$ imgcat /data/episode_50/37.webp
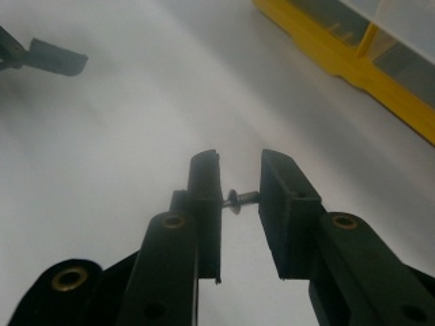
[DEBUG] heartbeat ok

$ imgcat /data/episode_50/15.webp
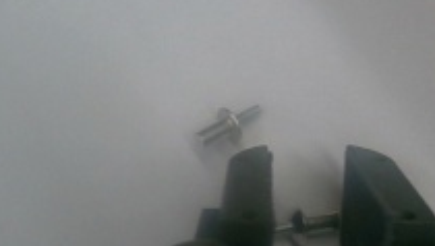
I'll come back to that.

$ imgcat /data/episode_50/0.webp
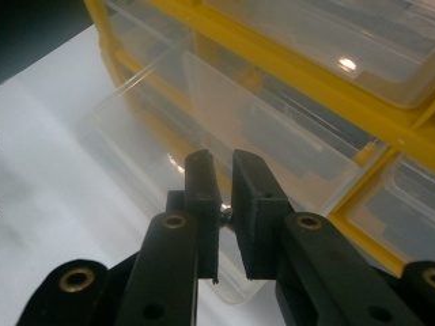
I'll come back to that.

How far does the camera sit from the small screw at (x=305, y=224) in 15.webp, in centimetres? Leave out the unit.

10.5

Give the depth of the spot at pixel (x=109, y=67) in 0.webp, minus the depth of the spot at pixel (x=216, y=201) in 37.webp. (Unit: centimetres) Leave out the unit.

22.4

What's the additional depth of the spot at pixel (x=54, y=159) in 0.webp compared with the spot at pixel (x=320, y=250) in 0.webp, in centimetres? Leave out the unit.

30.0

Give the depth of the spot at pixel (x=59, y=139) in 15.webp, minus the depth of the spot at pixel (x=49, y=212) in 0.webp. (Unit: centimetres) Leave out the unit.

-20.8

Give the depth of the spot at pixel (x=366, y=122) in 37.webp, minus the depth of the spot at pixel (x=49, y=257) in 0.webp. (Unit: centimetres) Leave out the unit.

-5.9

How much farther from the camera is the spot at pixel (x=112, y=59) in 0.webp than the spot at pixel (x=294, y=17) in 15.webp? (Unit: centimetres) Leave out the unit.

16.0

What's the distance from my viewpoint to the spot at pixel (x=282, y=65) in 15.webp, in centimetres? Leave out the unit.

12.2

